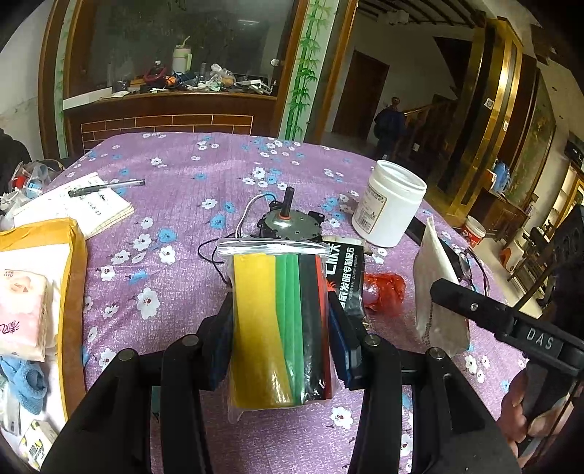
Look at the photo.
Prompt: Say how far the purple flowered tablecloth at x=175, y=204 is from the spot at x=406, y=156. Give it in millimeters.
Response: My estimate is 3345 millimeters.

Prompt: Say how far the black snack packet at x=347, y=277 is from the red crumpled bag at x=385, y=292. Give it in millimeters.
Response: My estimate is 49 millimeters.

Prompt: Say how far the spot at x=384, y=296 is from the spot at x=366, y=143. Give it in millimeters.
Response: My estimate is 4594 millimeters.

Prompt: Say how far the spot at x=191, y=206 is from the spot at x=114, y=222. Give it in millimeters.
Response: My estimate is 110 millimeters.

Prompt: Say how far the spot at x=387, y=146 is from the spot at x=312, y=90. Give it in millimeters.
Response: My estimate is 2203 millimeters.

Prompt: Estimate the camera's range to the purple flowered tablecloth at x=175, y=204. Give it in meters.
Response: Approximately 0.279 meters.

